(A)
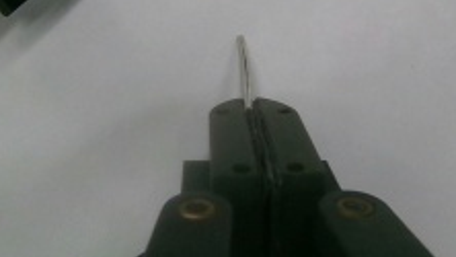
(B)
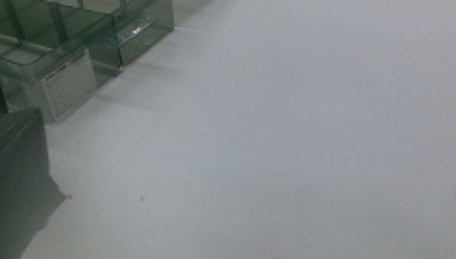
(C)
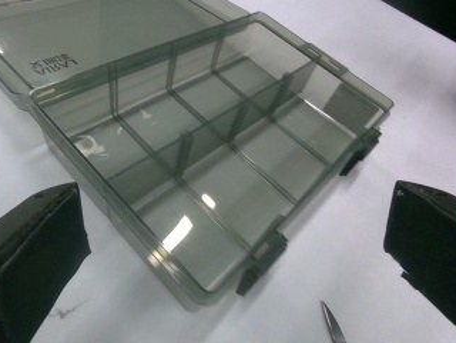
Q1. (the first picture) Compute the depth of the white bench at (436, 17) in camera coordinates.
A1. approximately 5.4 inches

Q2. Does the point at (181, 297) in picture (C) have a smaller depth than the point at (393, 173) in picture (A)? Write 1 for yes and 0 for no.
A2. 0

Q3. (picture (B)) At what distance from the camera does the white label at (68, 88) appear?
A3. approximately 9.0 inches

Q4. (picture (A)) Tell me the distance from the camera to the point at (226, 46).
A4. approximately 4.9 inches

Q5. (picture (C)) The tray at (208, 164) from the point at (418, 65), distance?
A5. approximately 12.3 inches

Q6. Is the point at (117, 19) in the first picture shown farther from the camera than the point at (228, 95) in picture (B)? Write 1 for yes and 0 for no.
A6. 0

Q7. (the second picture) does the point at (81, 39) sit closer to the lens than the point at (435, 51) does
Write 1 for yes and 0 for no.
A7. 1

